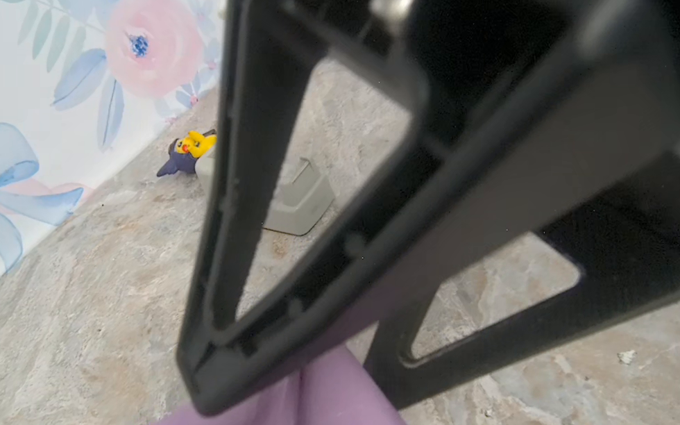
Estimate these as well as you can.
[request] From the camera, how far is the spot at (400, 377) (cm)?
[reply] 12.9 centimetres or so.
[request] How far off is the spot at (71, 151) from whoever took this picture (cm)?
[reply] I'd say 53.9 centimetres.
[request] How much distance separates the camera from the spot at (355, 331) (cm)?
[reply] About 6.5 centimetres from the camera.
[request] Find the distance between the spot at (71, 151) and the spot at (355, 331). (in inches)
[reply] approx 22.9 inches
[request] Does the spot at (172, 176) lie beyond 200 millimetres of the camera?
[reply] yes
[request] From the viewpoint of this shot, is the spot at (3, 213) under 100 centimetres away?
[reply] yes
